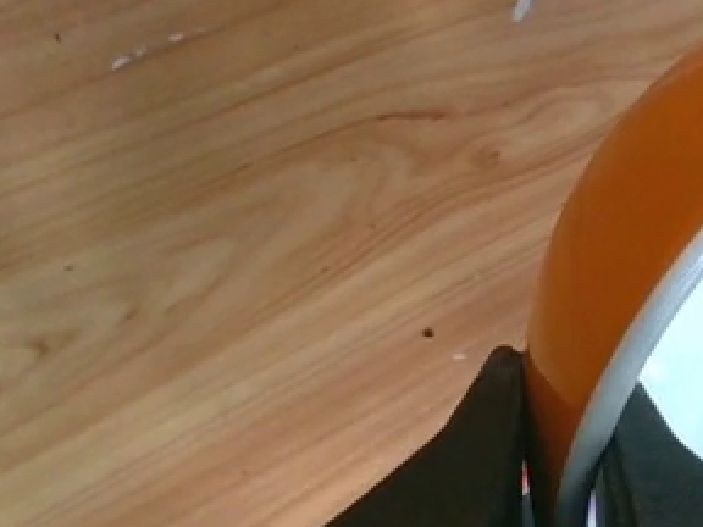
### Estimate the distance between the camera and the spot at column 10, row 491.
19.2 cm

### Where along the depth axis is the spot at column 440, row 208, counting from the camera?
20.8 cm

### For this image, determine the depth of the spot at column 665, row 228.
10.2 cm

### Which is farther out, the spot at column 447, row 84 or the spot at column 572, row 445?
The spot at column 447, row 84

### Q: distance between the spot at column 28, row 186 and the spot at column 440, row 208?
7.3 cm

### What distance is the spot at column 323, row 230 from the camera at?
20.0 cm

